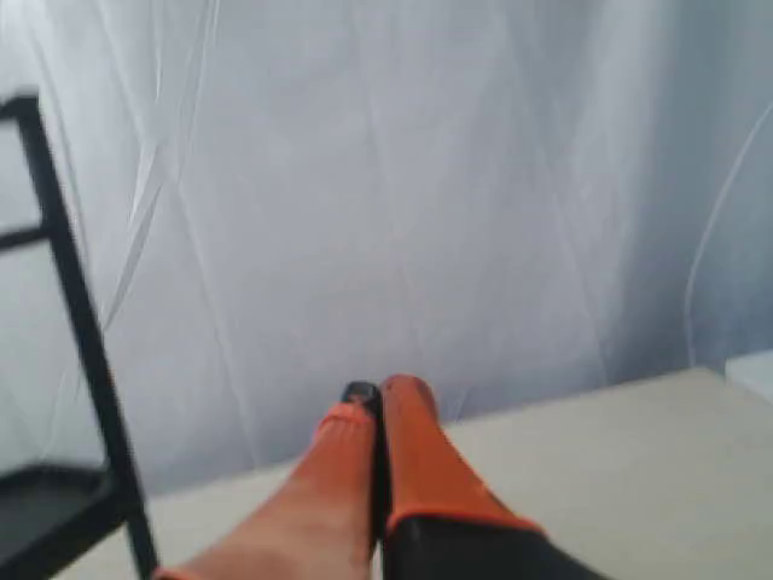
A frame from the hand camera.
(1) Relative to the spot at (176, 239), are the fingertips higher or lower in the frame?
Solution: In the frame, the fingertips appear lower than the spot at (176, 239).
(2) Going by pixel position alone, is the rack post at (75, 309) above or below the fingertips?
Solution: In the photo, the rack post at (75, 309) is above the fingertips.
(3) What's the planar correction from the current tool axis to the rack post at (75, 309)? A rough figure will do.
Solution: Move 0.16m left and 0.06m down.
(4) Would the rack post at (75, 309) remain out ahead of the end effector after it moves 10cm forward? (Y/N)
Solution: Y
